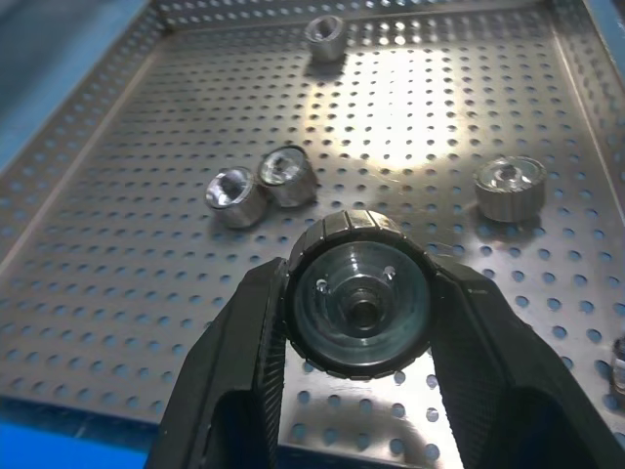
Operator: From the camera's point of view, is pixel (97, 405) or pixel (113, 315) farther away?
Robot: My answer is pixel (113, 315).
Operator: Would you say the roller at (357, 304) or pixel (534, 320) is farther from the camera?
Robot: Pixel (534, 320).
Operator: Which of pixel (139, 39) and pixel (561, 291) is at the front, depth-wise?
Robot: Pixel (561, 291) is nearer the lens.
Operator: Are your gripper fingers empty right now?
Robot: No, they are holding a round part.
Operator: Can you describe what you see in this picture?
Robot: I see my black gripper fingers holding a round metal part above a perforated metal tray, with several more cylindrical metal parts scattered around.
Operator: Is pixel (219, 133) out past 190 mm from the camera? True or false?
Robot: True.
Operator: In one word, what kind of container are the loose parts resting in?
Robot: Tray
